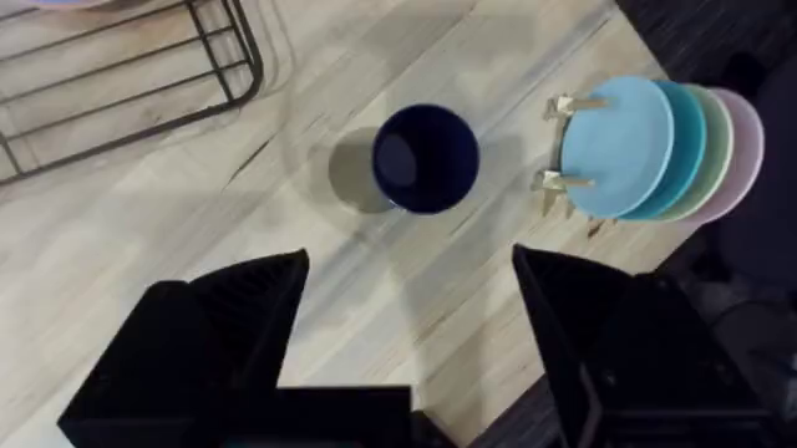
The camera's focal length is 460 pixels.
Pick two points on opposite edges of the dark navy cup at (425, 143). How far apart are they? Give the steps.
Real size ~ 7.6 cm
Edge pixels: (425, 105), (425, 213)
Size in the image = 213 - 105 = 108 px
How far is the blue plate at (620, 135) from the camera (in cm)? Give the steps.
Real size ~ 11.1 cm
Edge pixels: (594, 216), (640, 78)
Size in the image = sqrt((640 - 594)**2 + (216 - 78)**2) = 145 px
Distance from the camera = focal length * real size / size in the image = 460 * 11.1 / 145 = 35.2 cm
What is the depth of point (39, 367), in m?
0.391
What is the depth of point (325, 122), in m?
0.397
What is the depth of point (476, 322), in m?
0.446
